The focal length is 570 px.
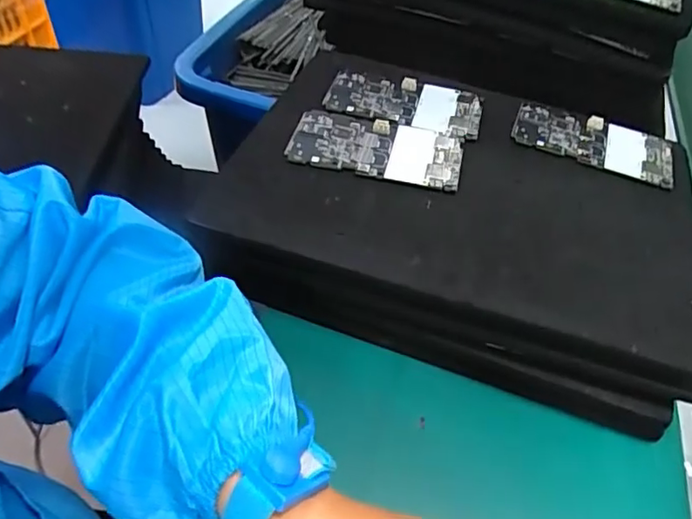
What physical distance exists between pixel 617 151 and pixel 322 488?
0.360 metres

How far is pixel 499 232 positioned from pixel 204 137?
4.895 feet

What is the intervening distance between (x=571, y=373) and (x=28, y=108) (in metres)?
0.614

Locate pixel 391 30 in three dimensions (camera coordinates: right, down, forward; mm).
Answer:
(44, -220, 532)

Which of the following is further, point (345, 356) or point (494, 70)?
point (494, 70)

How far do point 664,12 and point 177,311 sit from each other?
0.428 m

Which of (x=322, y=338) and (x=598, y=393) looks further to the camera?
(x=322, y=338)

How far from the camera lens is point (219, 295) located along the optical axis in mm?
317

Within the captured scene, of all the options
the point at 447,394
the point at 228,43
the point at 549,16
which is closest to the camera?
the point at 447,394

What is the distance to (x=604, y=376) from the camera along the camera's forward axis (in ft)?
1.151

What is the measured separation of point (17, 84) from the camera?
2.107 ft

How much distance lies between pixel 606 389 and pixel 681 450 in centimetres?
6.7

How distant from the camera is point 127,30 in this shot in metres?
1.525

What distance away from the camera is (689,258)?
381 mm

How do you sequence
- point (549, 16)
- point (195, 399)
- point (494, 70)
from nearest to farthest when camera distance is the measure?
point (195, 399) < point (549, 16) < point (494, 70)

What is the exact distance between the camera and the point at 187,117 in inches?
66.50

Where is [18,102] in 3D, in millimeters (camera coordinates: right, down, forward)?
(-358, -174, 643)

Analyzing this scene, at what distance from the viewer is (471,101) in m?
0.479

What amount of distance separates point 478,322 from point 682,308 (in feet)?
0.432

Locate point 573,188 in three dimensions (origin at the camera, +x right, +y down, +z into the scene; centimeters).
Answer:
(17.6, -5.5, 42.7)

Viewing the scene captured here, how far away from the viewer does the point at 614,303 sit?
36.0 centimetres

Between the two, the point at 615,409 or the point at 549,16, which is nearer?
the point at 615,409

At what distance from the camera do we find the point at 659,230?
1.305 ft
